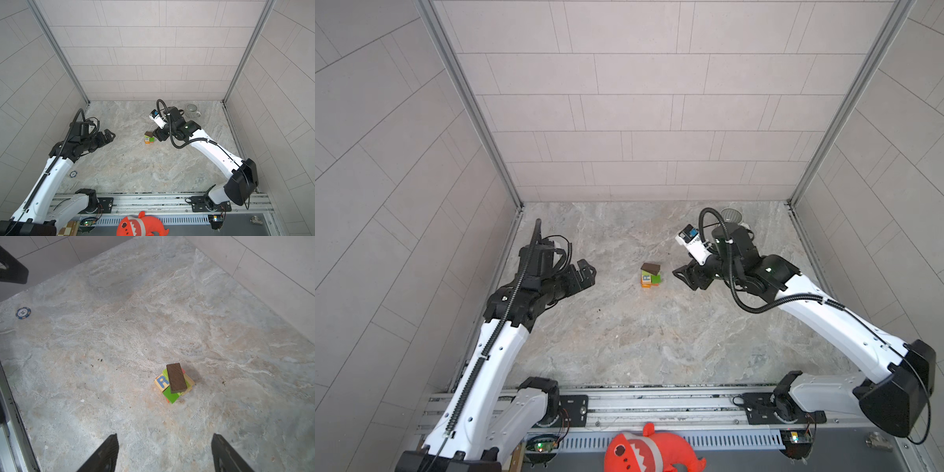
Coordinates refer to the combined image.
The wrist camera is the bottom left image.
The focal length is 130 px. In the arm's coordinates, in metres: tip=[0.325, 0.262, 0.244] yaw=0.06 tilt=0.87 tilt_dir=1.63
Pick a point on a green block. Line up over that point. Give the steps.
Green block: at (171, 395)
Where the gripper would land: (161, 432)
Offset right in the image ≈ 0.019 m
Offset up in the image ≈ 0.068 m
Image right, in the arm's axes = (cos(yaw), sin(yaw)) = (cos(0.06), sin(0.06)) = (0.998, 0.060)
Image up, in the arm's axes = (-sin(yaw), cos(yaw)) = (-0.060, 0.998)
Move = offset right × image right + offset up × image up = 0.019 × (0.998, 0.060) + 0.068 × (-0.060, 0.998) = (0.015, 0.069) m
New position = tip + move = (0.325, 0.262) + (0.015, 0.069) = (0.340, 0.331) m
Distance to move = √(0.015² + 0.069²) = 0.071 m
Lined up already (within 0.02 m)? 0.071 ≥ 0.02, so no
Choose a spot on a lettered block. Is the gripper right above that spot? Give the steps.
Lettered block: at (161, 383)
Where the gripper would land: (161, 432)
Offset right in the image ≈ 0.000 m
Offset up in the image ≈ 0.093 m
Image right, in the arm's axes = (cos(yaw), sin(yaw)) = (cos(0.06), sin(0.06)) = (0.998, 0.060)
Image up, in the arm's axes = (-sin(yaw), cos(yaw)) = (-0.060, 0.998)
Move = offset right × image right + offset up × image up = 0.000 × (0.998, 0.060) + 0.093 × (-0.060, 0.998) = (-0.006, 0.093) m
New position = tip + move = (0.325, 0.262) + (-0.006, 0.093) = (0.319, 0.355) m
Distance to move = √((-0.006)² + 0.093²) = 0.093 m
Lined up (within 0.02 m)? 0.093 ≥ 0.02, so no
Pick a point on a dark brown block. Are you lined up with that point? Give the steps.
Dark brown block: at (175, 378)
Where the gripper would land: (161, 432)
Offset right in the image ≈ 0.028 m
Offset up in the image ≈ 0.096 m
Image right, in the arm's axes = (cos(yaw), sin(yaw)) = (cos(0.06), sin(0.06)) = (0.998, 0.060)
Image up, in the arm's axes = (-sin(yaw), cos(yaw)) = (-0.060, 0.998)
Move = offset right × image right + offset up × image up = 0.028 × (0.998, 0.060) + 0.096 × (-0.060, 0.998) = (0.022, 0.097) m
New position = tip + move = (0.325, 0.262) + (0.022, 0.097) = (0.347, 0.359) m
Distance to move = √(0.022² + 0.097²) = 0.099 m
Lined up (within 0.02 m)? 0.099 ≥ 0.02, so no
